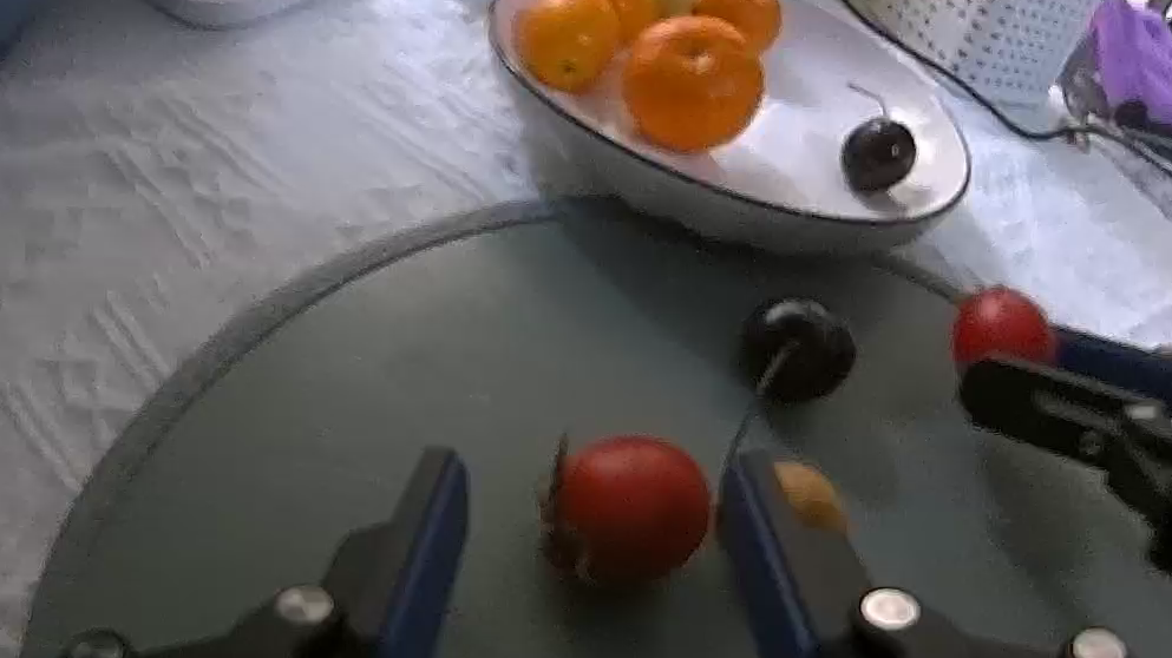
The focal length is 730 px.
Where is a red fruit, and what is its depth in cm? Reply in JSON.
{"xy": [630, 507], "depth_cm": 12.2}
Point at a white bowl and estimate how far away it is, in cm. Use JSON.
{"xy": [768, 177], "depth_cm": 23.5}
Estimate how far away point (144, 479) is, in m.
0.12
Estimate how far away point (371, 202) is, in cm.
19.5
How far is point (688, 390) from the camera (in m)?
0.17
